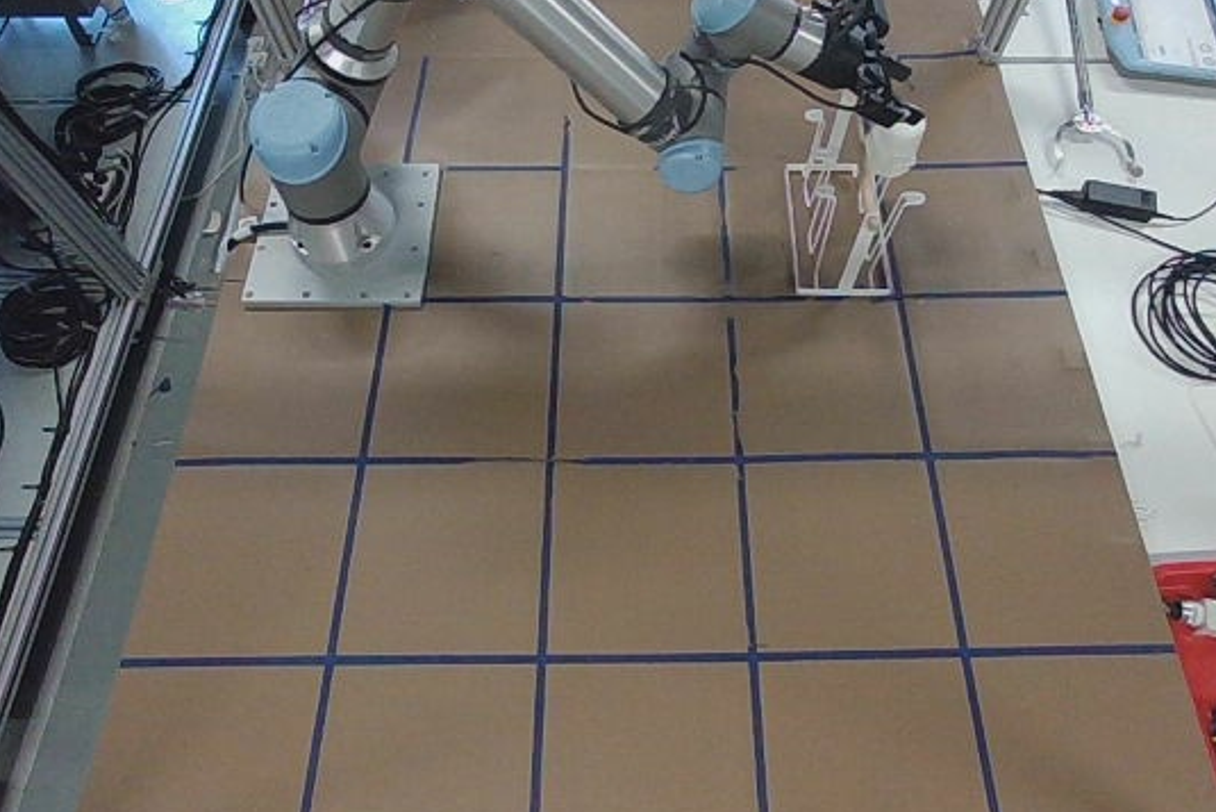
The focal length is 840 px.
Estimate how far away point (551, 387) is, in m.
1.113
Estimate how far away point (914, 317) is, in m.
1.158
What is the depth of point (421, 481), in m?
1.052
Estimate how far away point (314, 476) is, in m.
1.055
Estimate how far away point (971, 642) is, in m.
0.948
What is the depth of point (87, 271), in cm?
193.2
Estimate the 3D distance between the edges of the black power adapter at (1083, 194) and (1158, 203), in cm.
11.4
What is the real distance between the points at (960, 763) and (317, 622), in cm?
72.5
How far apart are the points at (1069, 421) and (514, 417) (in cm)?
71.5
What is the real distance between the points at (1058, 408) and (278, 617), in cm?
99.5
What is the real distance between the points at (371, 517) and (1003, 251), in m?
0.941
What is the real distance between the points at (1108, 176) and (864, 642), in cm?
90.0
